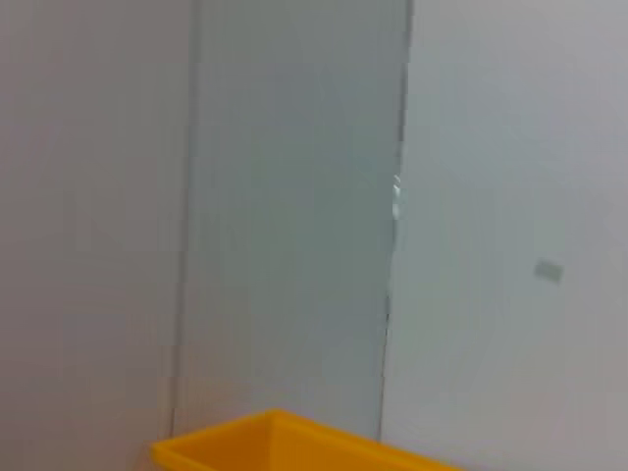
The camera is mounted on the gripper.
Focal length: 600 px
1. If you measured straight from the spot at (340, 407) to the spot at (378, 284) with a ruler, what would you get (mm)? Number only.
165
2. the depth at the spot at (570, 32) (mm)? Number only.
682
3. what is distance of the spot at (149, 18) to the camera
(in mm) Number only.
403
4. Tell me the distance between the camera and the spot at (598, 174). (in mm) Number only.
674
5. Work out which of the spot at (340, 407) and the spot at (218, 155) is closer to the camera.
spot at (218, 155)
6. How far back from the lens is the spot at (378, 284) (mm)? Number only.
783
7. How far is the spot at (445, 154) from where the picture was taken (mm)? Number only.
749
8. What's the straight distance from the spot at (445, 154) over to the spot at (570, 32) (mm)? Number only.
190
